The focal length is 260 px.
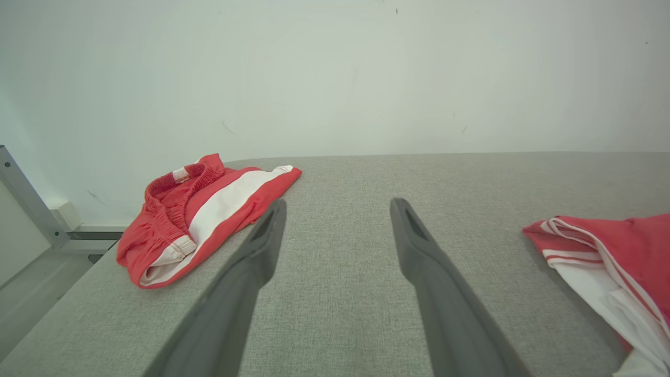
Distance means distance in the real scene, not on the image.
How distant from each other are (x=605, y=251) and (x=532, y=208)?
110mm

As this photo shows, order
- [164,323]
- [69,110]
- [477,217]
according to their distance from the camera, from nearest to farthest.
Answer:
[164,323] < [477,217] < [69,110]

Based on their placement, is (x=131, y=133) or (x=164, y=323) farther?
(x=131, y=133)

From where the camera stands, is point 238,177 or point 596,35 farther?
point 596,35

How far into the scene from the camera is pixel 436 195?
0.323 meters

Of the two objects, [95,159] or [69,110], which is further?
[95,159]

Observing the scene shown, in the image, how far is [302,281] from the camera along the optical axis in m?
0.227

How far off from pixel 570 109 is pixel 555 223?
553 mm

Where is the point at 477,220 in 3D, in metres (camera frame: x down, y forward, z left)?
(0.025, 0.278, -0.156)

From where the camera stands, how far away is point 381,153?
24.97 inches

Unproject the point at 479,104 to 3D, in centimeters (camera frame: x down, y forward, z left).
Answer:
(-21.5, 57.3, -32.8)

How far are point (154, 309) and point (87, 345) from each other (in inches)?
2.17

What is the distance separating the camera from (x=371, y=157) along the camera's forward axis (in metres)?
0.464

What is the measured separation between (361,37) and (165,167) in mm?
590

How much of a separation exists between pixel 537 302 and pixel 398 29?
0.533 metres

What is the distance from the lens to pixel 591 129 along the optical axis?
59.2cm

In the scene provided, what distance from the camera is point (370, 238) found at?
26.4cm

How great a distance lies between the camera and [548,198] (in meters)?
0.309

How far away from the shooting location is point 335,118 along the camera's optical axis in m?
0.595

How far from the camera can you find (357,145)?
62.5 cm

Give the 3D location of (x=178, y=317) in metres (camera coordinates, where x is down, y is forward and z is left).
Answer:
(0.102, 0.208, 0.135)

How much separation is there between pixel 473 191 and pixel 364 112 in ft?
1.128

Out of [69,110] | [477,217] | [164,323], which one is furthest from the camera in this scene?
[69,110]
